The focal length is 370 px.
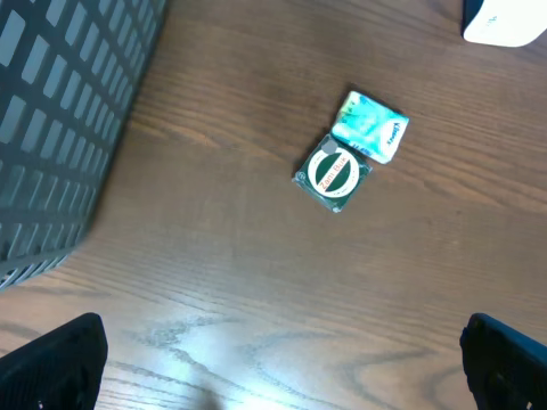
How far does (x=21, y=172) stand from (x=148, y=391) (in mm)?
278

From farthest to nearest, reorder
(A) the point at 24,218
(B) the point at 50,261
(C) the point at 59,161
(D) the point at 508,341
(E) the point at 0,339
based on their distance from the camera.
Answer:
(E) the point at 0,339, (B) the point at 50,261, (C) the point at 59,161, (A) the point at 24,218, (D) the point at 508,341

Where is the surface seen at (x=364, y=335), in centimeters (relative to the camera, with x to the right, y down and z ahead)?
(10.2, 14.7, 41.4)

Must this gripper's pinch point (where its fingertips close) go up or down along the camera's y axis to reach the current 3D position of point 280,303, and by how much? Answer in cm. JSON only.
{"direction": "down", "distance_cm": 7.6}

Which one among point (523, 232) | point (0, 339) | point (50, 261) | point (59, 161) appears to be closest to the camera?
point (59, 161)

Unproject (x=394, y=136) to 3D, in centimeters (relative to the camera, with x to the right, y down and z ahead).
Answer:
(13.2, -7.5, 39.9)

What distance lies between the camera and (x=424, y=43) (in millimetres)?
448

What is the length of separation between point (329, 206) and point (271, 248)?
0.080 metres

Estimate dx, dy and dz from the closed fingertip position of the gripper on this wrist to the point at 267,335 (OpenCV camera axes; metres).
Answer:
(-0.008, 0.110, 0.312)

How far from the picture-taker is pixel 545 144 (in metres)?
0.447

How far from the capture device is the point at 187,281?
0.406 m

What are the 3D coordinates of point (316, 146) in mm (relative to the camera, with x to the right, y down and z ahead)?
(49, -68, 428)

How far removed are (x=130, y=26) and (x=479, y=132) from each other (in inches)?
15.71

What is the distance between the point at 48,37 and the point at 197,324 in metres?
0.301

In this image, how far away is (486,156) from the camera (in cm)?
44.0

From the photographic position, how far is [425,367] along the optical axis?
0.415 m

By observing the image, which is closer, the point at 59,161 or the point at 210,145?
the point at 59,161

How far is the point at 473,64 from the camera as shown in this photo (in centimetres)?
45.0

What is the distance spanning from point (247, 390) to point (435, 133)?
14.37 inches

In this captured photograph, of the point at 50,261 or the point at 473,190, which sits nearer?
the point at 50,261

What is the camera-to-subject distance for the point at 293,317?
0.410m

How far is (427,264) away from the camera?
0.425 meters

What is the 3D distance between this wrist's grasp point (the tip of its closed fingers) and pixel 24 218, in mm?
227

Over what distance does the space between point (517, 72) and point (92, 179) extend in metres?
0.510

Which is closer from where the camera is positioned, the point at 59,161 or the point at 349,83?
the point at 59,161

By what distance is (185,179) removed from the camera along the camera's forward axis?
415 millimetres

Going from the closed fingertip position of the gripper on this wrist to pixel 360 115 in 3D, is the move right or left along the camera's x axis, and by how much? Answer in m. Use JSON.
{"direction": "right", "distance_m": 0.094}
